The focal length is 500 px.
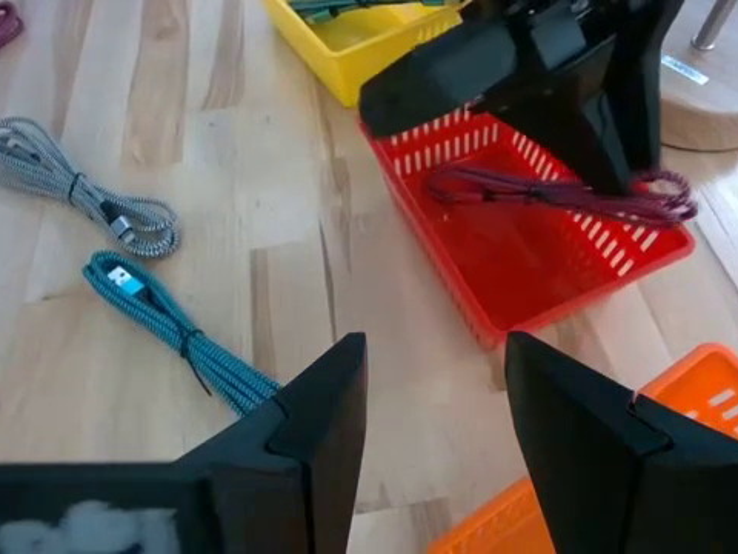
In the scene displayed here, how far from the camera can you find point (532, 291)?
276 millimetres

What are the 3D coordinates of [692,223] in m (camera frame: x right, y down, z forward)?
(0.199, -0.033, 0.293)

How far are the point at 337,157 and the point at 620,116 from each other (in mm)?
183

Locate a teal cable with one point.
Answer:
(165,331)

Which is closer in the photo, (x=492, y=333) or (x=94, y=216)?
(x=492, y=333)

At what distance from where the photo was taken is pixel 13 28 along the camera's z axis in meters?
0.424

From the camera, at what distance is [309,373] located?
3.37 inches

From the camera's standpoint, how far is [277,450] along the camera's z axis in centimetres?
6.1

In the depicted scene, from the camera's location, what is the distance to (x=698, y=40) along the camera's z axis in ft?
1.049

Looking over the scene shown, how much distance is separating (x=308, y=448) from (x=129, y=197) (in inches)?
11.98

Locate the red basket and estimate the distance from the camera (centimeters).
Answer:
(526, 246), 29.0 centimeters

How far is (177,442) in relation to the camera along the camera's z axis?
25.2cm

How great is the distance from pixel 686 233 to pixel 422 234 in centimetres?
12.5

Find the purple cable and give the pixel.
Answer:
[557,196]

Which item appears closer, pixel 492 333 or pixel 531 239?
pixel 492 333

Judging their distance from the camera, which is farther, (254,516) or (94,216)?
(94,216)

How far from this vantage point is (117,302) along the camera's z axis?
10.90 inches

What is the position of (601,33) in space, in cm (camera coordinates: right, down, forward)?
(9.4, -9.8, 19.4)

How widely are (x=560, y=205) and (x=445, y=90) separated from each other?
0.419ft

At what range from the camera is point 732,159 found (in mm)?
316
